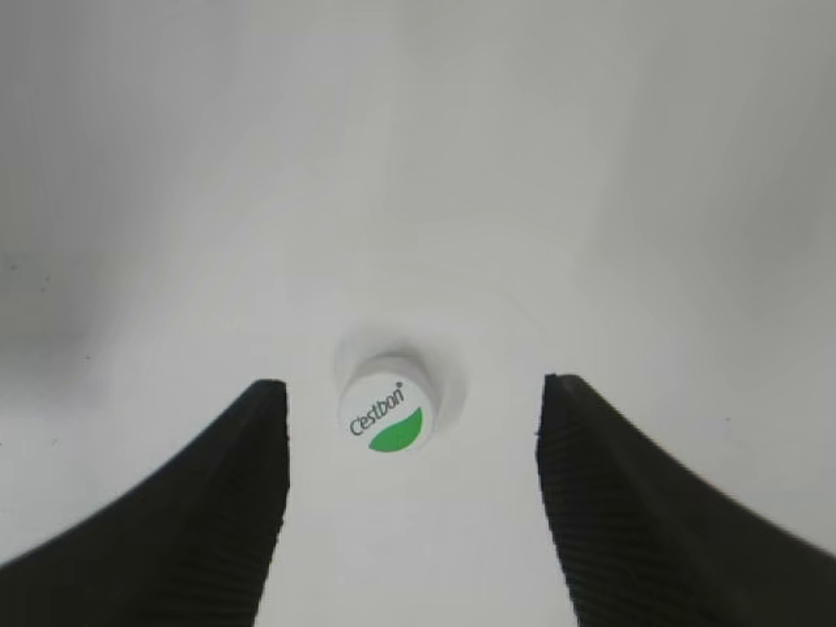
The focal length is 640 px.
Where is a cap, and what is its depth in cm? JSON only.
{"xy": [412, 433], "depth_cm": 20.0}
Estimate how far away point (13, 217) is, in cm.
20.6
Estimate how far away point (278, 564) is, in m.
0.227
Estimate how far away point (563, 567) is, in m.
0.108
